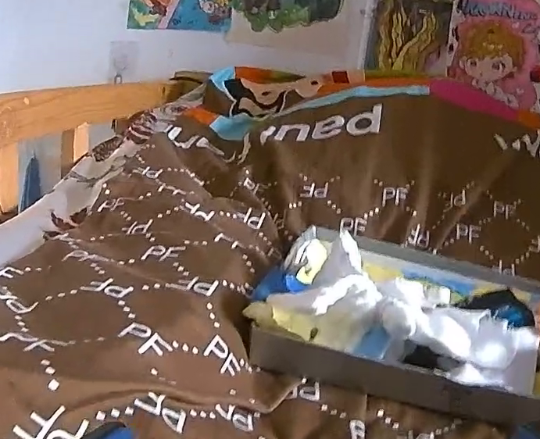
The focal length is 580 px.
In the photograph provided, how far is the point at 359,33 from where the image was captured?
1.24 m

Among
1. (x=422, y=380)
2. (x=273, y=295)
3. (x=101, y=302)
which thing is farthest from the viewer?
(x=273, y=295)

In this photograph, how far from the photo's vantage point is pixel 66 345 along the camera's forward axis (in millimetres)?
317

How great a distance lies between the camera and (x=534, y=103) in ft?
3.91

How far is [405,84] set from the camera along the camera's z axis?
3.022 ft

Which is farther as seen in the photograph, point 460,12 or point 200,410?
point 460,12

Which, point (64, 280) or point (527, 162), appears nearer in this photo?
point (64, 280)

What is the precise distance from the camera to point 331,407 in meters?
0.42

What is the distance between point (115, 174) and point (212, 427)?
45.5 cm

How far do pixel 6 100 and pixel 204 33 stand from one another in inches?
30.55

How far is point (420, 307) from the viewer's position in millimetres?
447

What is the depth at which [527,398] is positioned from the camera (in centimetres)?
40.5

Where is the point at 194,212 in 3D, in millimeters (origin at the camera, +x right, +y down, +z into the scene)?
(-79, -8, 611)

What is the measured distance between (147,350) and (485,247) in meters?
0.49

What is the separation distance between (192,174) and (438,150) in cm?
33.8

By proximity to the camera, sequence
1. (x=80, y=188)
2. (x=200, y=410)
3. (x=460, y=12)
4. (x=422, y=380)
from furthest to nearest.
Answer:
(x=460, y=12)
(x=80, y=188)
(x=422, y=380)
(x=200, y=410)

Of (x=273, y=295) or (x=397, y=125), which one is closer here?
(x=273, y=295)

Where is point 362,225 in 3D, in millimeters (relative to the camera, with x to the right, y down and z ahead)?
(112, 7, 700)

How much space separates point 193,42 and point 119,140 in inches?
20.26

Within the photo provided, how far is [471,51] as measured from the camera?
3.916 ft

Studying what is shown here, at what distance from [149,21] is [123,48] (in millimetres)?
90

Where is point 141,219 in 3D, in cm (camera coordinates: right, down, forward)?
(-13.0, -0.1, 58.6)

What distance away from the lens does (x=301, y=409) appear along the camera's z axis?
0.41 meters
